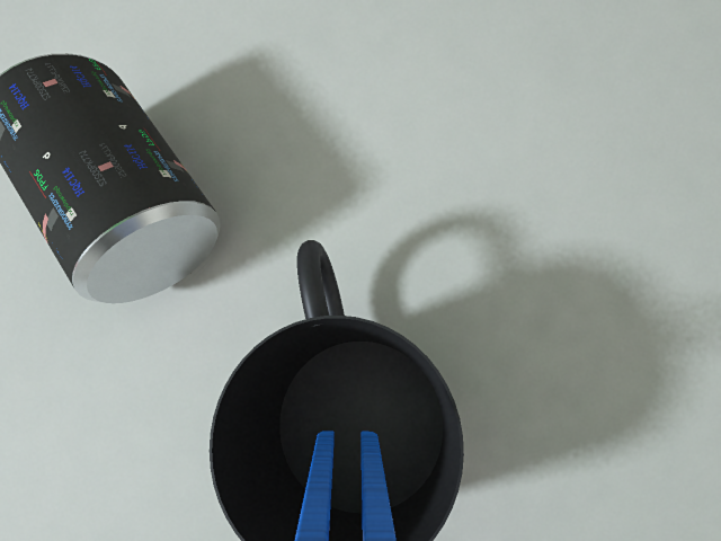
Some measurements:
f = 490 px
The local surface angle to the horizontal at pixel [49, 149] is 2 degrees.
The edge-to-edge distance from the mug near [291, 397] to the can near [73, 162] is 5.2 cm.
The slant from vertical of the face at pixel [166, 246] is 0 degrees.
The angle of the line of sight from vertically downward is 14 degrees.
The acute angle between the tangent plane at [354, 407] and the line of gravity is 90 degrees.
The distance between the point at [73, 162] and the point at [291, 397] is 14.9 cm.
